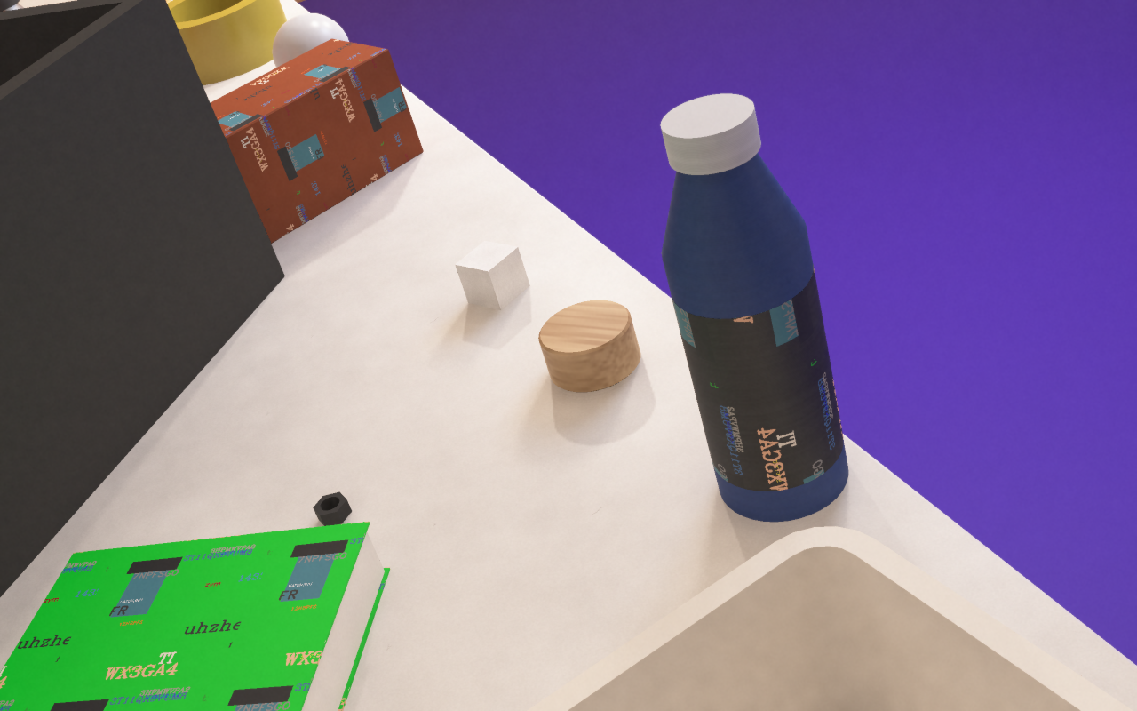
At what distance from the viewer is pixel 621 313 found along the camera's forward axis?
581mm

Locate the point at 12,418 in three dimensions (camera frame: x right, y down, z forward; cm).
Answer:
(-23.9, 2.7, 56.8)

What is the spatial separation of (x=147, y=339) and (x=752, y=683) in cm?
38.5

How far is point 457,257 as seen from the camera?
0.710 m

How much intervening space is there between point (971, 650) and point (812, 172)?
1.737m

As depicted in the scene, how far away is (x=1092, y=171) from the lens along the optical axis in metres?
1.810

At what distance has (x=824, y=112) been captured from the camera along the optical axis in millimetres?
2165

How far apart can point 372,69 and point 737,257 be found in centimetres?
43.7

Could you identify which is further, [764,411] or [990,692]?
[764,411]

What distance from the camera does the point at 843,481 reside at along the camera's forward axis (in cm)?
48.4

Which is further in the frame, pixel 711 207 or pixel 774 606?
pixel 711 207

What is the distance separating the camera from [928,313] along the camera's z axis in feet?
5.372

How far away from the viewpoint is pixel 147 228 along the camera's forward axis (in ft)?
2.109

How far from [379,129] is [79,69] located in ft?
0.769

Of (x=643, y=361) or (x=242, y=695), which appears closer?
(x=242, y=695)

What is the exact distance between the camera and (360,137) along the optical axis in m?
0.803

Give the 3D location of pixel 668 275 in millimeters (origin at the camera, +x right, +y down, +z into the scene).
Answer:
(33, -27, 441)
